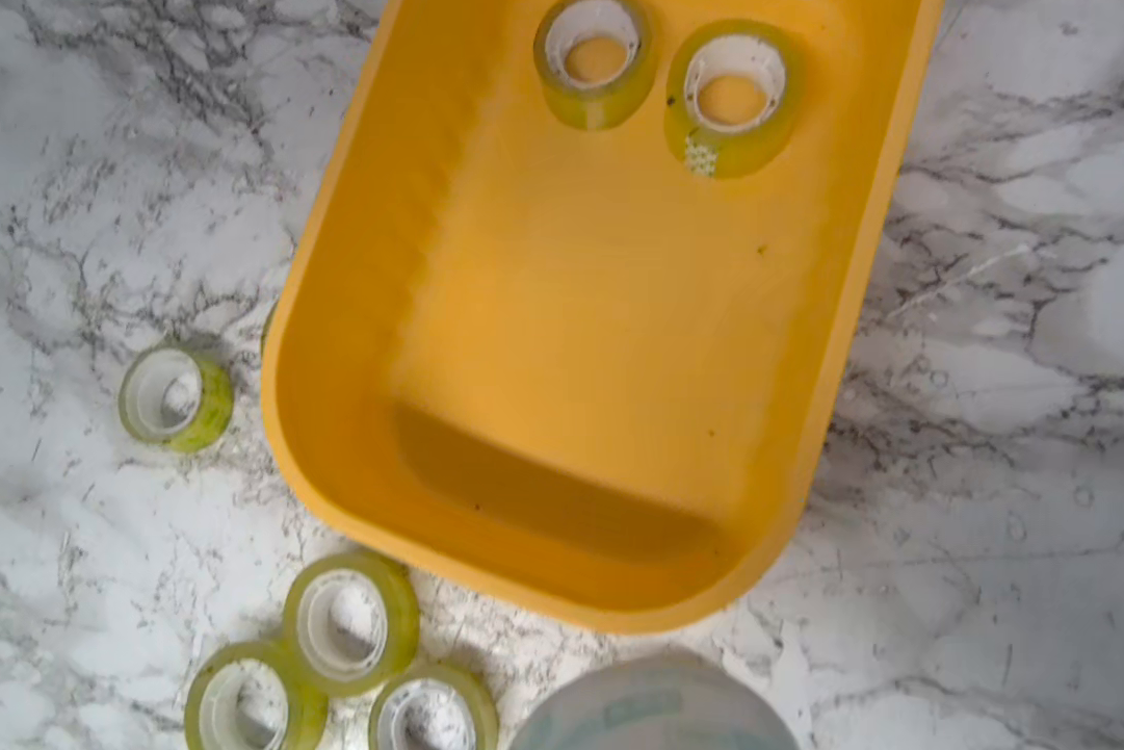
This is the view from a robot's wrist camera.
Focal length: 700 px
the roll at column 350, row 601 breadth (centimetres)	5
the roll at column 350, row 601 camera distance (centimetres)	27
